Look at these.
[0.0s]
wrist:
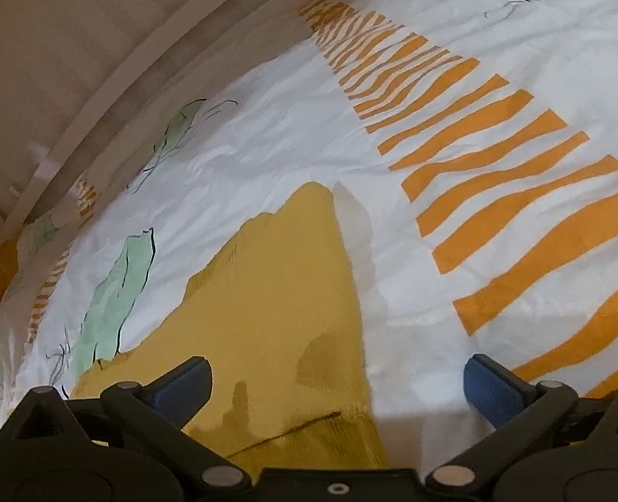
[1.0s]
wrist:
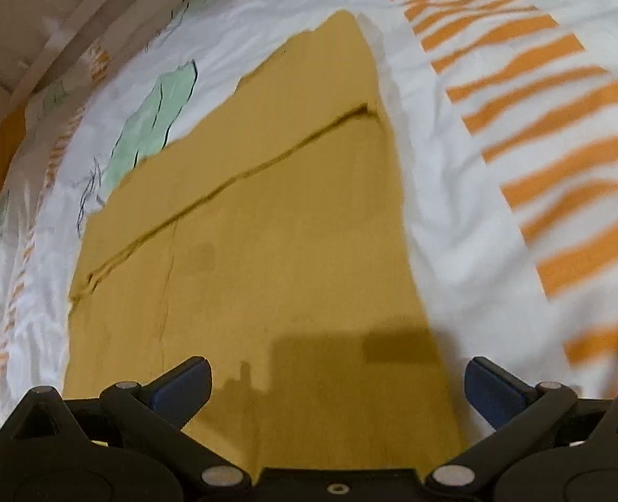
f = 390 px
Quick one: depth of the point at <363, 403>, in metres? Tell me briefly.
0.155 m from the camera.
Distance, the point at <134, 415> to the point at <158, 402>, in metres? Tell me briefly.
roughly 0.021 m
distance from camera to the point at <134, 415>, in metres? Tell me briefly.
Around 0.074 m.
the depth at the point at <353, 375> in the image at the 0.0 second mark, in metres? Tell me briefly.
The point at <353, 375> in the image at the 0.0 second mark sits about 0.144 m away.
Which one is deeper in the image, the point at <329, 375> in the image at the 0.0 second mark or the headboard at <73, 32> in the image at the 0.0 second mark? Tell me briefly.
It's the headboard at <73, 32> in the image at the 0.0 second mark.
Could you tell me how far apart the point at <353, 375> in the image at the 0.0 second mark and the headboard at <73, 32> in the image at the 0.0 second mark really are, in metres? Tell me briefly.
Roughly 1.191 m.
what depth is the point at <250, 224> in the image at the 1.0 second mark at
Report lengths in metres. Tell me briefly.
About 0.256 m from the camera.
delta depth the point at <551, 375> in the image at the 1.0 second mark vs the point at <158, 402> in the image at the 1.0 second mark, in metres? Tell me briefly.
Around 0.026 m, I think.
